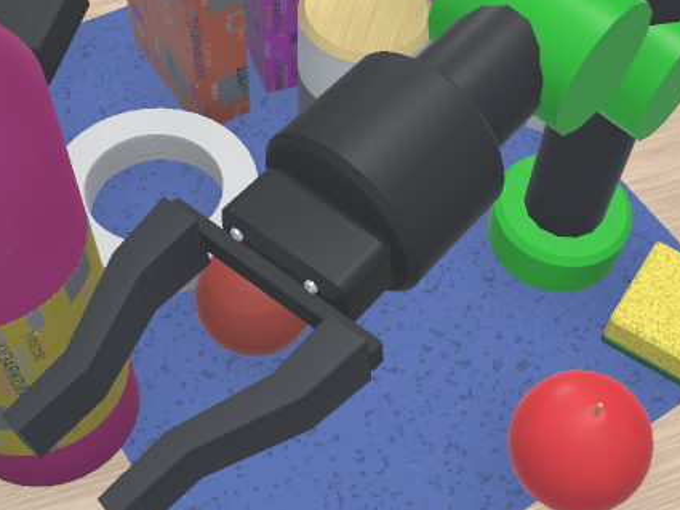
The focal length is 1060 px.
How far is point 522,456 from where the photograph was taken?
503 millimetres

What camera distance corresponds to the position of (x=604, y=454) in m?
0.484

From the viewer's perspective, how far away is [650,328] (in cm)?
56.3

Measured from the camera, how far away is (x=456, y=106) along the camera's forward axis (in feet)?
1.197

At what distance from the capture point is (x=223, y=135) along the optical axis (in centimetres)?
63.1

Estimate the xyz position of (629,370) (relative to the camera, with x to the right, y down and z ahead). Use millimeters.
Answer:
(162, 65, 579)

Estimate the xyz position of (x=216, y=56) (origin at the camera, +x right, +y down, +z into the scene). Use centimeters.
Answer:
(-6.9, -11.3, 61.8)

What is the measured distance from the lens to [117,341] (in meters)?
0.358

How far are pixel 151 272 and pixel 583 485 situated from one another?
0.238m

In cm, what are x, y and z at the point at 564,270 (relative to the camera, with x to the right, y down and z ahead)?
(12.5, 0.9, 58.3)

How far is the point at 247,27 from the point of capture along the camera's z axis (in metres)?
0.683

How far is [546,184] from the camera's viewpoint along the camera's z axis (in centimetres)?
56.1

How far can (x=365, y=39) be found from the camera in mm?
559
